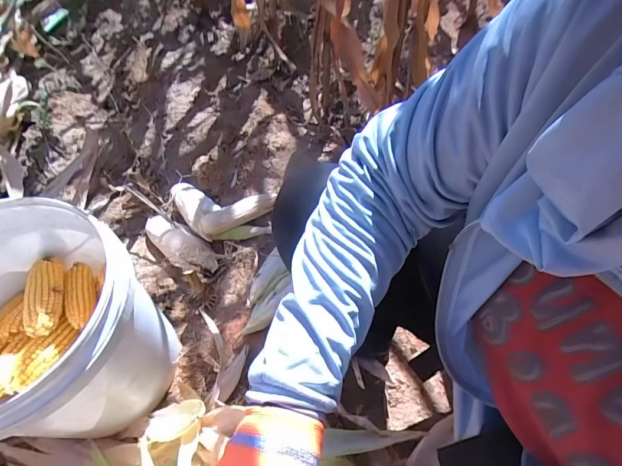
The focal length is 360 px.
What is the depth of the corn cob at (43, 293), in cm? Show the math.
Edge pixels: (47, 258), (41, 336)
Real size ≈ 11.9 cm
Size in pixels = sqrt((47 - 41)^2 + (336 - 258)^2) = 78 px
Distance = focal length * real size / size in pixels = 360 * 11.9 / 78 = 54.9 cm
